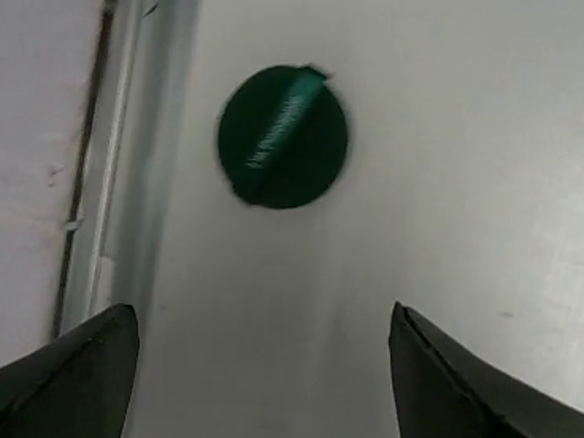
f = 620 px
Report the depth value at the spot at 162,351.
That's 250mm.

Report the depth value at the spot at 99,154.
That's 260mm.

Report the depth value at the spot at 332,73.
That's 237mm.

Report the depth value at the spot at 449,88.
That's 227mm.

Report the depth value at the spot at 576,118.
That's 216mm.

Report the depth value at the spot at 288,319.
That's 238mm.

